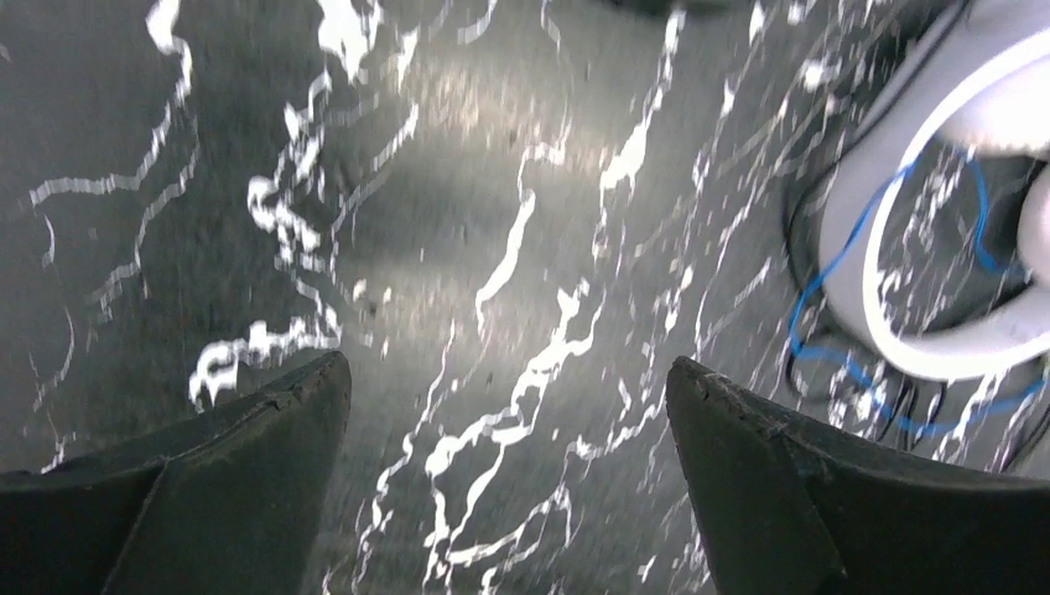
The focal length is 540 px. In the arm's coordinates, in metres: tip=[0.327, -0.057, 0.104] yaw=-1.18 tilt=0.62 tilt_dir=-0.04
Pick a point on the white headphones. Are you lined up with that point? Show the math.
White headphones: at (975, 98)
Spot straight below the gripper: (450, 281)
Gap right in the image: about 0.212 m
Gap up in the image: about 0.075 m
Image right, in the arm's axes = (cos(yaw), sin(yaw)) = (cos(-1.18), sin(-1.18)) = (0.381, -0.925)
Image up, in the arm's axes = (-sin(yaw), cos(yaw)) = (0.925, 0.381)
Move = gap right * image right + gap up * image up = 0.212 * (0.381, -0.925) + 0.075 * (0.925, 0.381) = (0.150, -0.168) m
New position = tip + move = (0.327, -0.057) + (0.150, -0.168) = (0.477, -0.225) m
Distance to move = sqrt(0.150^2 + (-0.168)^2) = 0.225 m
Lined up (within 0.02 m)? 0.225 >= 0.02, so no
